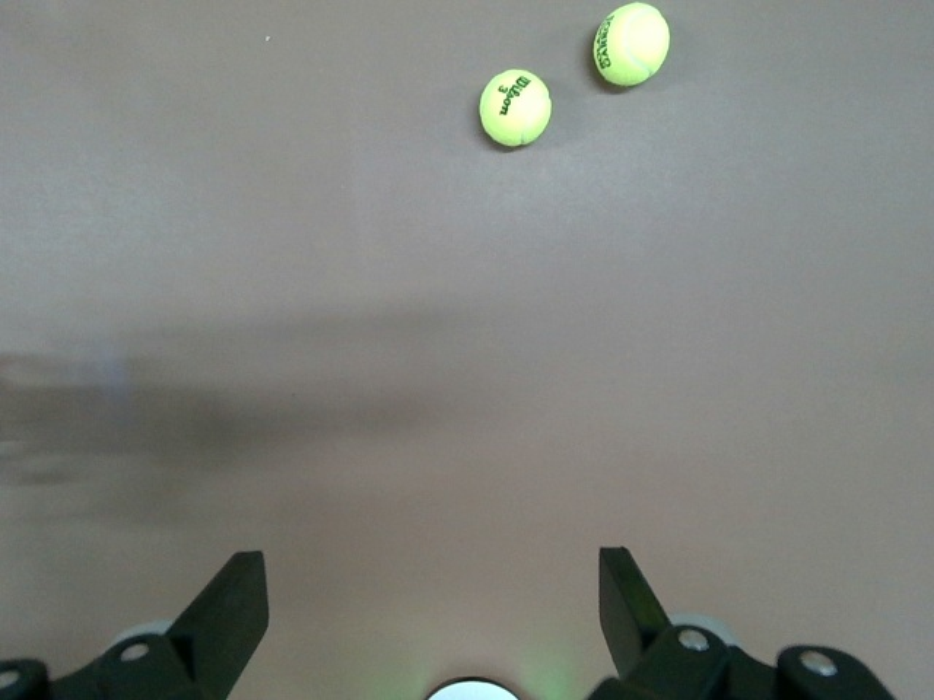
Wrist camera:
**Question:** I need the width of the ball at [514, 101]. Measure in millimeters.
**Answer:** About 67 millimeters across.

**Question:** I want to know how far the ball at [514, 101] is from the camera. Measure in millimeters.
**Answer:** 516 millimeters or so.

